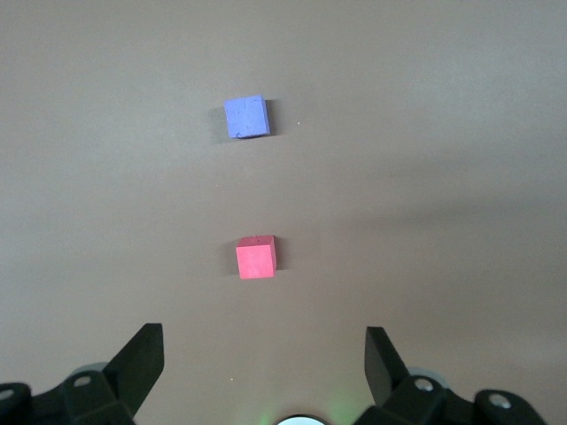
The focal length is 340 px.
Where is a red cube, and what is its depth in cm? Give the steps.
Location: (255, 258)
Endpoints: (254, 237), (258, 278)
Size in the image = √((258 - 254)² + (278 - 237)²) = 41 px
Actual size ≈ 7.4 cm
Depth = focal length × actual size / size in the image = 340 × 7.4 / 41 = 61.4 cm
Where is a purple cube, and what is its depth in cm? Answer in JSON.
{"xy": [246, 116], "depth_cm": 54.3}
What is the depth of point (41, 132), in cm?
61.9
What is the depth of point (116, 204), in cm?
64.2
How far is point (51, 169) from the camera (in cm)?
63.3
